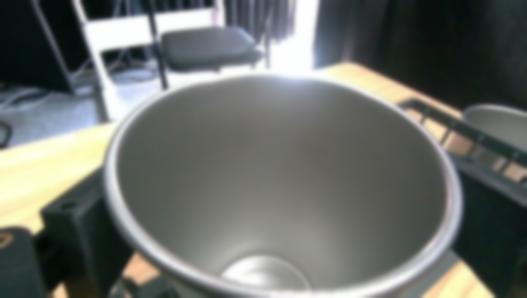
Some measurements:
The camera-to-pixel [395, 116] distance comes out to 8.1cm.
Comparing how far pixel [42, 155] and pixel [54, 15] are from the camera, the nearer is pixel [42, 155].
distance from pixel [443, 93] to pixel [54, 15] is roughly 209.3cm
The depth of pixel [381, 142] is 8.5cm.
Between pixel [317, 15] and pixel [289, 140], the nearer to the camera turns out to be pixel [289, 140].
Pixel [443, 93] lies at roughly 117.9cm from the camera.
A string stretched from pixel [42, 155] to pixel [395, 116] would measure 36.0cm.
